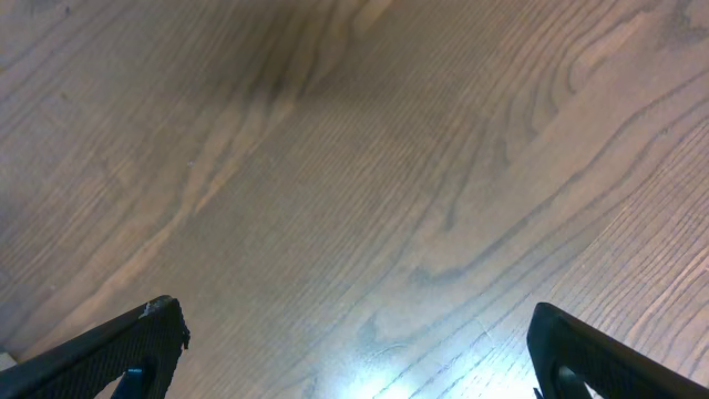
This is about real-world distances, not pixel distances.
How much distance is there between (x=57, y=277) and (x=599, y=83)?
53.4 cm

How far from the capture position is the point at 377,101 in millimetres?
329

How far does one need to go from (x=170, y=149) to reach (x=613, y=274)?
1.367ft

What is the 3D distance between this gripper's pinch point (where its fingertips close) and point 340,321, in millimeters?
240

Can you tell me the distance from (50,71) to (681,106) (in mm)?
591

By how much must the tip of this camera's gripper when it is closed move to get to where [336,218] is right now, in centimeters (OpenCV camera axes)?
(-1.3, -1.6, 23.2)

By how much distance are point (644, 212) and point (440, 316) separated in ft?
0.655

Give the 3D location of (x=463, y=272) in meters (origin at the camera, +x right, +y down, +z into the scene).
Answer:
(0.099, 0.066, 0.317)

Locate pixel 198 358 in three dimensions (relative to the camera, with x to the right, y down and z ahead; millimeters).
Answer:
(-140, 148, 328)

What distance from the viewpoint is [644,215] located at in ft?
1.019

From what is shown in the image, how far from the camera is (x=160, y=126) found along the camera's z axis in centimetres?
34.2

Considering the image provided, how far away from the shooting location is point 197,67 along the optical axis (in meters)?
0.342

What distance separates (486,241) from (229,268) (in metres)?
0.234

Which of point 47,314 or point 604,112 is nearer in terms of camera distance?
point 604,112

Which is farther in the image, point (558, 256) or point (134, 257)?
point (134, 257)

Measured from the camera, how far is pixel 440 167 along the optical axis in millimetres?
323

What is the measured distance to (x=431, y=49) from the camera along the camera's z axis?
12.94 inches

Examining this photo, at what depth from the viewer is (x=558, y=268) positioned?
1.026 ft

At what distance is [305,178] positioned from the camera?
330 mm

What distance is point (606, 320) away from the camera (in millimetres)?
308

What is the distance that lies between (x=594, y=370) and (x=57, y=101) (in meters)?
0.457

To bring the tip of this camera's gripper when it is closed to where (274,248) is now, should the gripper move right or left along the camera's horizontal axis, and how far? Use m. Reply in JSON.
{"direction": "left", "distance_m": 0.070}

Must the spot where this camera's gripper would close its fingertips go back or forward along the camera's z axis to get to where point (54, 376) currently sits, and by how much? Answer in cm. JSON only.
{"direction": "back", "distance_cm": 3.7}

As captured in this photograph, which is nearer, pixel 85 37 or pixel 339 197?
pixel 339 197

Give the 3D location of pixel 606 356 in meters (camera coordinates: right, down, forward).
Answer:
(0.048, 0.030, 0.067)
